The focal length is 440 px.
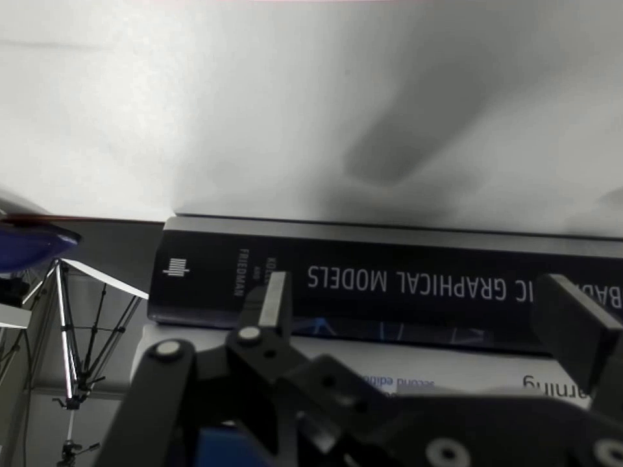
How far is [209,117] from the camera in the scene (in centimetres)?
12.3

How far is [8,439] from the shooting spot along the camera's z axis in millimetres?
3247

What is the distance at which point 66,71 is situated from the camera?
4.32 inches

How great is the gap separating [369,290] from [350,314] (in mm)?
13

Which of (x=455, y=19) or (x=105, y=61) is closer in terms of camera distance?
(x=455, y=19)

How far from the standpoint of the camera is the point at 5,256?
212mm

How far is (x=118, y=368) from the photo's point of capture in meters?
3.71

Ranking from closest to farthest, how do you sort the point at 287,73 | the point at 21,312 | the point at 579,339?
the point at 287,73 → the point at 579,339 → the point at 21,312

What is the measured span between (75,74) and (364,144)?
3.05 inches

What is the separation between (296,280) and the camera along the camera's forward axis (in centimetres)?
18.7

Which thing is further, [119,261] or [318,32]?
[119,261]

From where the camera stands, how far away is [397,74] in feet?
0.33

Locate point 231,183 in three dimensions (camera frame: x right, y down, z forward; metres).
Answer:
(-0.030, -0.018, 0.166)

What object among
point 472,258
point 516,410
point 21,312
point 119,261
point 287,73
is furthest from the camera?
point 21,312

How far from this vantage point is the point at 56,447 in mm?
3486

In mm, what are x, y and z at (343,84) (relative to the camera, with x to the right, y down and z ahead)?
(8, -35, 106)

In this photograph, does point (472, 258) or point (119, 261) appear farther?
point (119, 261)

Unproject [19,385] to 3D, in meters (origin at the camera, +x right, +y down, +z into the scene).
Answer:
(-2.193, 1.147, 3.410)

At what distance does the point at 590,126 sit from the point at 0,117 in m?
0.16

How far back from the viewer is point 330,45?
0.09 meters

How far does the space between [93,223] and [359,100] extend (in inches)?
6.46

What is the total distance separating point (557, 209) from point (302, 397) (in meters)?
0.13
